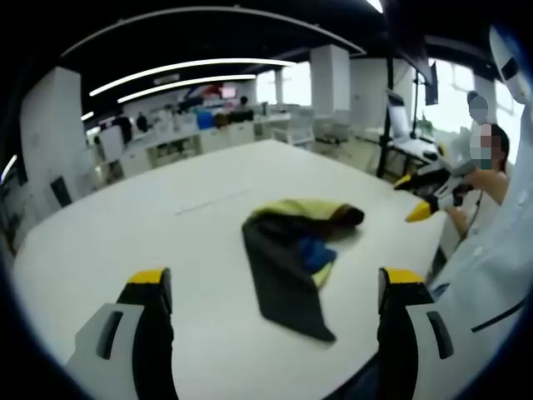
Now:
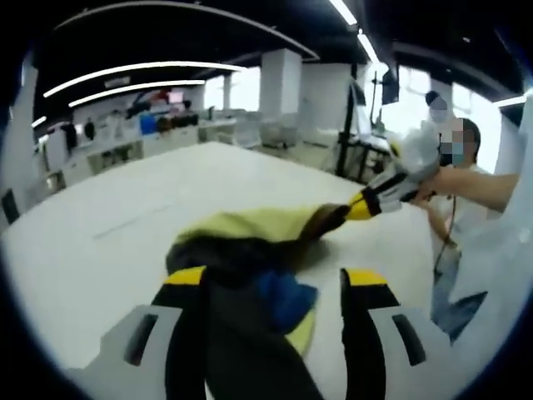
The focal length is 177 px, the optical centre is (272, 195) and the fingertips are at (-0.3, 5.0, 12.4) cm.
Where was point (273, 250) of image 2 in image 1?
[312, 224]
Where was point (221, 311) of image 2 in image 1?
[276, 257]
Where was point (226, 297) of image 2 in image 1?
[280, 251]
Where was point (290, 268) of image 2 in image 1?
[321, 237]
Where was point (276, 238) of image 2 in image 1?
[315, 217]
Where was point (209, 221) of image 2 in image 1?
[275, 203]
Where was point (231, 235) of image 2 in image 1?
[288, 213]
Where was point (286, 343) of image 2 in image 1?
[310, 279]
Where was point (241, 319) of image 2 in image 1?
[286, 262]
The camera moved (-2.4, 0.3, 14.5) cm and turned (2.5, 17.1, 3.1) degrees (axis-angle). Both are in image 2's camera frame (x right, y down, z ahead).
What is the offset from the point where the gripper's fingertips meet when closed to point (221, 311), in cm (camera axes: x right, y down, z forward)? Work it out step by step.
Same point in image 1: (276, 257)
Lens distortion: too large to triangulate
Estimated depth ≈ 15.9 cm
Right of the camera ≈ -5.6 cm
Down from the camera ≈ 12.8 cm
Offset = (right, down, depth) - fingertips = (-5.6, 12.8, 15.9) - (-0.3, 5.0, 12.4) = (-5.3, 7.8, 3.5) cm
Between the fingers? no
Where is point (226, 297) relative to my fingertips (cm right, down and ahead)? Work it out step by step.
Same point in image 1: (280, 251)
Lens distortion: too large to triangulate
Estimated depth ≈ 17.8 cm
Right of the camera ≈ -5.4 cm
Down from the camera ≈ 11.9 cm
Offset = (right, down, depth) - fingertips = (-5.4, 11.9, 17.8) - (-0.3, 5.0, 12.4) = (-5.1, 6.9, 5.4) cm
Between the fingers? no
